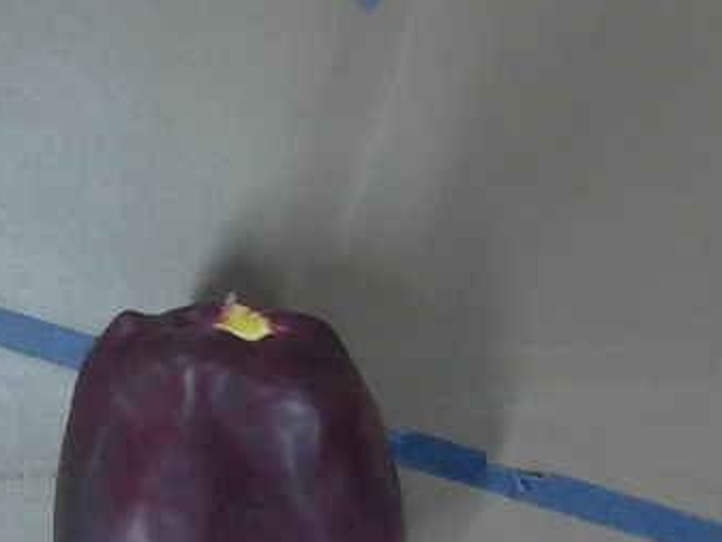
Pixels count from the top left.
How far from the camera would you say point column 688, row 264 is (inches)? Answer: 9.4
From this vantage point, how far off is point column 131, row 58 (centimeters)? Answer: 22.7
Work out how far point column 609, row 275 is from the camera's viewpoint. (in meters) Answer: 0.238
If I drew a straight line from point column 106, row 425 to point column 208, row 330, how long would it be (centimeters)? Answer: 2.7
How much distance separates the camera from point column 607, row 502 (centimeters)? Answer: 25.3
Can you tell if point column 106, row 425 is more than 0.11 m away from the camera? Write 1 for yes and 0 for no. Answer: 1
